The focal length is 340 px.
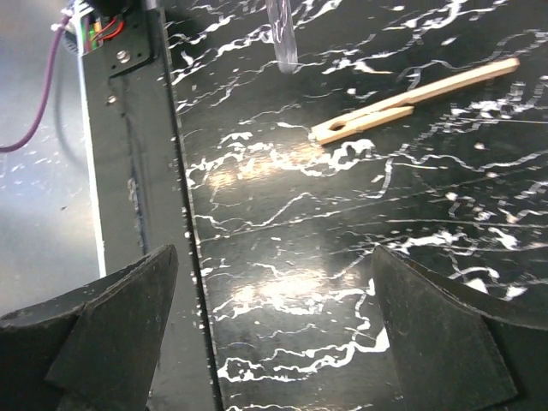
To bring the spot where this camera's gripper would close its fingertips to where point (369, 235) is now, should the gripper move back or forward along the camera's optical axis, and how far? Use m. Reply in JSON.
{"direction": "forward", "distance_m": 0.161}

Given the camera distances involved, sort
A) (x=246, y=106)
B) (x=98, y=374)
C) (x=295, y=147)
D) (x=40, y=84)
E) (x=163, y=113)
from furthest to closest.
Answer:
(x=40, y=84), (x=163, y=113), (x=246, y=106), (x=295, y=147), (x=98, y=374)

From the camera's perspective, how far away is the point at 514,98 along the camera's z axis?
28.3 centimetres

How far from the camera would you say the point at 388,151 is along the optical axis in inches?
12.29

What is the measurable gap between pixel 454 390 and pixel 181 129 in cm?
37.0

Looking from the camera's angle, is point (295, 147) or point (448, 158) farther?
point (295, 147)

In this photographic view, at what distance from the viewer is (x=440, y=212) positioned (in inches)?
11.53

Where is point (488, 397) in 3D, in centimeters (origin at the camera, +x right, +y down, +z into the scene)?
(4.4, 3.9, 6.9)

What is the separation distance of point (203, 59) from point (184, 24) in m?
0.057

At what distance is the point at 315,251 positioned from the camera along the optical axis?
325 millimetres

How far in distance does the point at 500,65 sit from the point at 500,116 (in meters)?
0.041

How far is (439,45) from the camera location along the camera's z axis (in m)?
0.306

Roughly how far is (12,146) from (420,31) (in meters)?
0.544

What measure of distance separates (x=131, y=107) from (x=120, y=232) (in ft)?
0.505

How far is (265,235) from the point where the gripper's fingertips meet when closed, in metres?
0.194

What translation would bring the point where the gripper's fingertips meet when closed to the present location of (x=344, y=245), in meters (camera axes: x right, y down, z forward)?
(0.065, 0.015, 0.167)

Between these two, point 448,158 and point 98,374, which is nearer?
point 98,374

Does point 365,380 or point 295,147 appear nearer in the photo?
point 365,380

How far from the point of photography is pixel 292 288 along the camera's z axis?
12.95 inches

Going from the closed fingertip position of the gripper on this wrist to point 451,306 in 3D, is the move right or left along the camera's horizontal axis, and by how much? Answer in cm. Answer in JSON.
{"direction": "right", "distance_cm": 4.4}

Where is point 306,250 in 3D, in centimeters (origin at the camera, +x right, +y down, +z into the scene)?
(2.8, 4.0, 32.8)

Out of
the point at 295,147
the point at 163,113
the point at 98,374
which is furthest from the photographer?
the point at 163,113

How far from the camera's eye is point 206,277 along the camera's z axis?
0.360m

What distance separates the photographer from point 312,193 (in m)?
0.331

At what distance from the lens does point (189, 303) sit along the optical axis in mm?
361

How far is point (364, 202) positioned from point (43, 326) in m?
0.282

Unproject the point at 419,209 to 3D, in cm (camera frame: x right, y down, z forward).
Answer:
(12.7, 0.0, 29.9)
